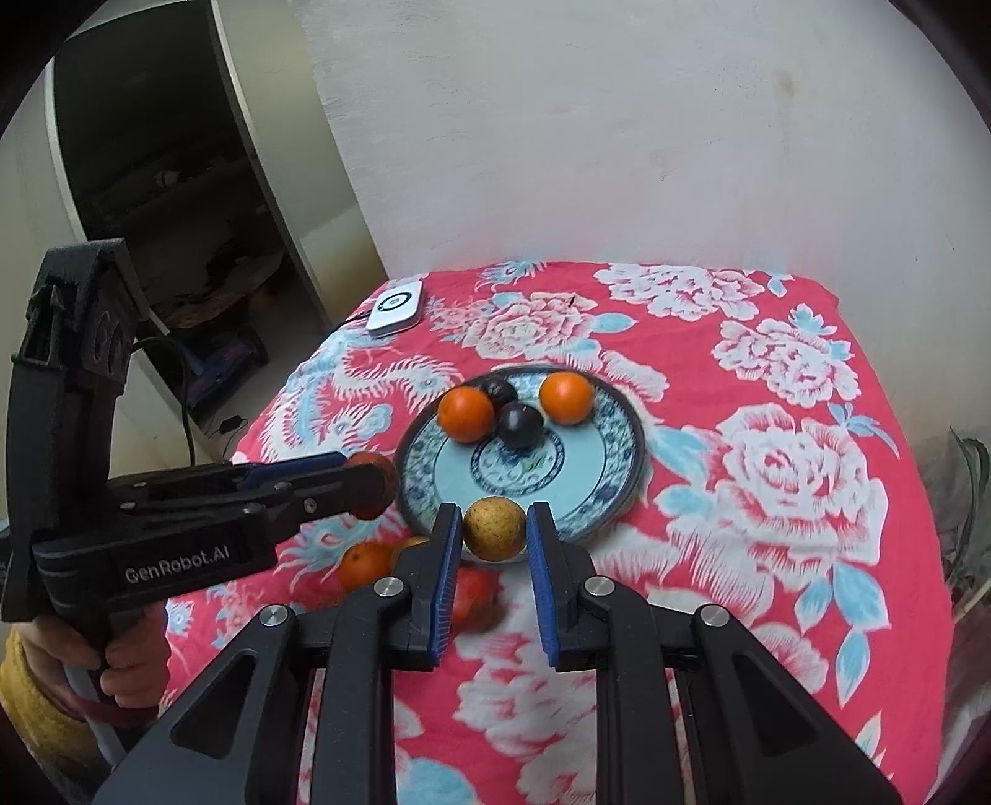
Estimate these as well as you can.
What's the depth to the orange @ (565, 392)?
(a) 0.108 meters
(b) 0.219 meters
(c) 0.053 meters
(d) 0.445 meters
b
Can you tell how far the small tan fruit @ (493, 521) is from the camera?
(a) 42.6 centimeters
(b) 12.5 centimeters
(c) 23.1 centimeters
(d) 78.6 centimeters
b
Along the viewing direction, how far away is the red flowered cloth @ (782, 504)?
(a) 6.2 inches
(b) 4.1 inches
a
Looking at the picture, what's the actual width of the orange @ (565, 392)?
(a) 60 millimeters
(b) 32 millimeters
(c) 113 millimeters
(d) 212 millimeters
b
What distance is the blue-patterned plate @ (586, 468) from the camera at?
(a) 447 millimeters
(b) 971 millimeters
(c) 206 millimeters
c
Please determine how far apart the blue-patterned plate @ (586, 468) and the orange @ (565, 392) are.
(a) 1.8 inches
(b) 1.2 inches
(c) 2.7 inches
a
